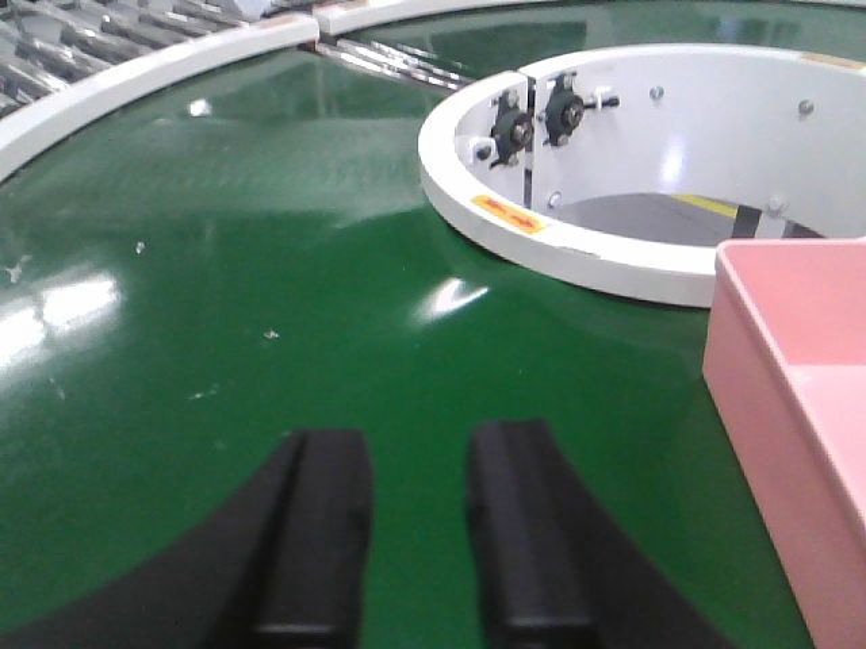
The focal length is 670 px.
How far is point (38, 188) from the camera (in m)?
0.78
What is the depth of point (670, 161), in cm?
104.6
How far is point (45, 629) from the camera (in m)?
0.07
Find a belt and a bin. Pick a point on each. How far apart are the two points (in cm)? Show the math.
Belt: pixel (244, 242), depth ≈ 65.9 cm
Bin: pixel (800, 404), depth ≈ 31.2 cm
Offset across the image ≈ 36.4 cm
Depth offset = 65.9 - 31.2 = 34.7 cm
Distance = √(offset across the image² + depth offset²) = √(36.4² + 34.7²) = 50.3 cm
